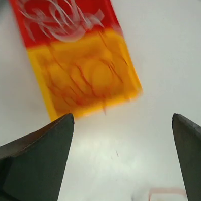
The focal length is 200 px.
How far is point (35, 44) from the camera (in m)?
0.29
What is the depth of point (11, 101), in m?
0.34
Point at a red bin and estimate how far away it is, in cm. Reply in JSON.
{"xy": [58, 7], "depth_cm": 35.6}
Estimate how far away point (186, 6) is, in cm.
48.7
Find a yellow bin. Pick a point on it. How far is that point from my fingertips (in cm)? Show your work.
Where the fingertips would meet: at (122, 117), depth ≈ 14.9 cm
Yellow bin: at (85, 76), depth ≈ 37.9 cm
Forward = object depth − fingertip depth = 37.9 − 14.9 = 23.0 cm
Right of the fingertips ≈ -7.3 cm
Down from the fingertips ≈ -5.2 cm
Total distance = √(forward² + right² + down²) = √(23.0² + (-7.3)² + (-5.2)²) = 24.7 cm
